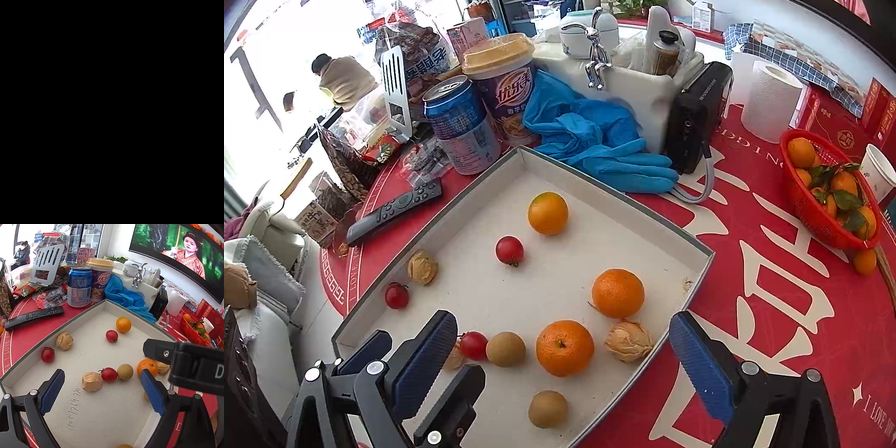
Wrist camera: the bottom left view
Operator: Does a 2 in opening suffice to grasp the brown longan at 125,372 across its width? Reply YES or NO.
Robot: YES
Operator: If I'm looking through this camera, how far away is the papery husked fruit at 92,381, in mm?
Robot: It's 129 mm away.
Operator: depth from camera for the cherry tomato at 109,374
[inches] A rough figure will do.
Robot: The depth is 6 in.
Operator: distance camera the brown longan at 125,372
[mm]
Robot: That's 148 mm.
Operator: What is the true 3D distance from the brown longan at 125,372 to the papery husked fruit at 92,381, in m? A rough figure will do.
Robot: Roughly 0.05 m.
